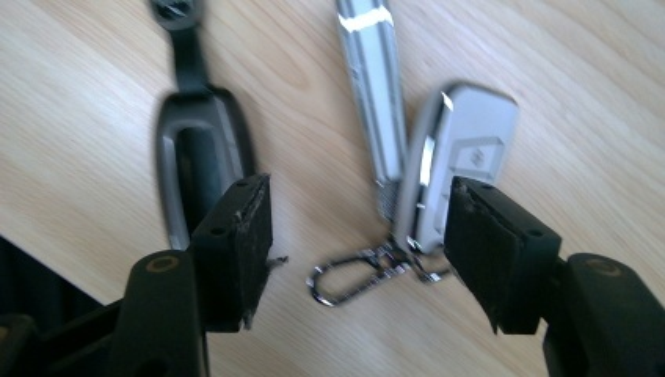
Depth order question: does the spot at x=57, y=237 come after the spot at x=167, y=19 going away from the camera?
Yes
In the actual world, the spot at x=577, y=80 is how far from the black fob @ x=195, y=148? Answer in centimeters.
15.8
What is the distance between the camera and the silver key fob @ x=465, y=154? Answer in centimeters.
12.4
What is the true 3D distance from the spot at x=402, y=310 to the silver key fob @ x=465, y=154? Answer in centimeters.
7.8
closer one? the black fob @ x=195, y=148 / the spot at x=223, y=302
spot at x=223, y=302
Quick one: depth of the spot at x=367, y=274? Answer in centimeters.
15.3
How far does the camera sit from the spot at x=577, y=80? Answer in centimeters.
14.2
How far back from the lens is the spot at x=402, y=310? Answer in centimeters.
15.7
